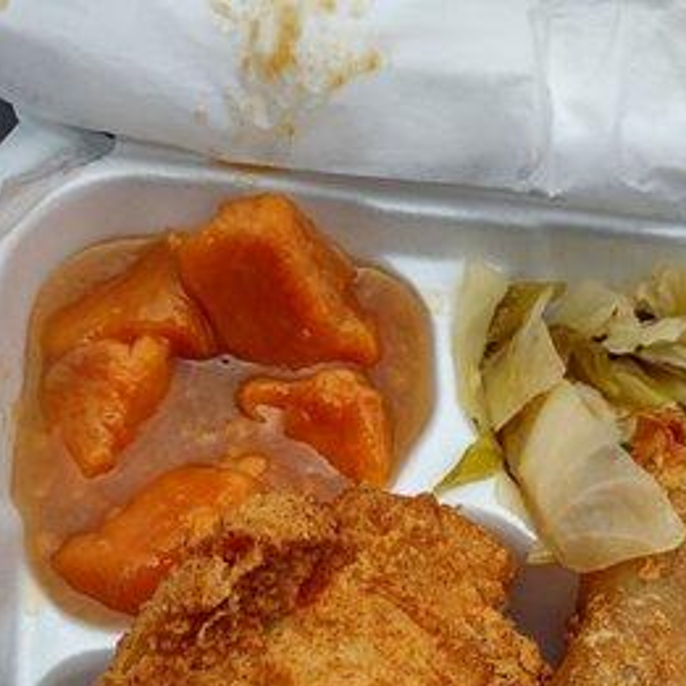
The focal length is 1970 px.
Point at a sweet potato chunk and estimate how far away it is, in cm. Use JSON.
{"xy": [153, 532], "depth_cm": 38.1}
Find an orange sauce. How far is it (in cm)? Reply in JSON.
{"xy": [193, 416], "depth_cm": 40.7}
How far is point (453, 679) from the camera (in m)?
0.36
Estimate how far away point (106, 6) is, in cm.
39.4
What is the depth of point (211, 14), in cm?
39.6
